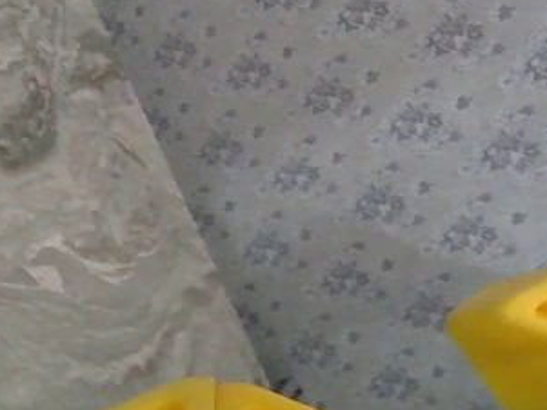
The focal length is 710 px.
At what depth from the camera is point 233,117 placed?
2.388 ft

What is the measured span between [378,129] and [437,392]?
0.262 metres

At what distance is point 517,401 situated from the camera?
174 millimetres

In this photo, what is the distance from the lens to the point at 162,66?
73.9cm

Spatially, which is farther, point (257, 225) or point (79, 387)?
point (257, 225)

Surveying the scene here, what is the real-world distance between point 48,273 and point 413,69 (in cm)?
37.7

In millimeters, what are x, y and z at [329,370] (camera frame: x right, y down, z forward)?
(55, 169, 756)

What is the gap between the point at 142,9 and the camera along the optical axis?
2.407 ft

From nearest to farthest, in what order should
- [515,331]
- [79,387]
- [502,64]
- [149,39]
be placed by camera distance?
[515,331], [79,387], [502,64], [149,39]

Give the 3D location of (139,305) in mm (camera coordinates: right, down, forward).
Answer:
(-112, 83, 588)

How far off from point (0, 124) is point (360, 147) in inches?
13.42

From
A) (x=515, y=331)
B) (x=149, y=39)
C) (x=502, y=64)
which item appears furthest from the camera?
(x=149, y=39)

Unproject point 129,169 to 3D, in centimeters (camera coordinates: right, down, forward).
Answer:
(-13.3, -3.3, 64.6)

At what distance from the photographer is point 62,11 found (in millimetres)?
643

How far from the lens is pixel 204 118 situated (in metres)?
0.738

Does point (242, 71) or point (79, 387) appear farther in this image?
point (242, 71)

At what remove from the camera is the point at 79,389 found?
1.630 ft

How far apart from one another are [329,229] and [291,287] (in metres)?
0.075

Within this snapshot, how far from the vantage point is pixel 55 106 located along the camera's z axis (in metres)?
0.583

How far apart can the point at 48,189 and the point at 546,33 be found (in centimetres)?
44.6

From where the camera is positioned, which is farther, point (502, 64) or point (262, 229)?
point (262, 229)

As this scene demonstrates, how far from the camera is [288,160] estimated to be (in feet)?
2.364

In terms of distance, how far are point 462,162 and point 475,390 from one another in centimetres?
21.9
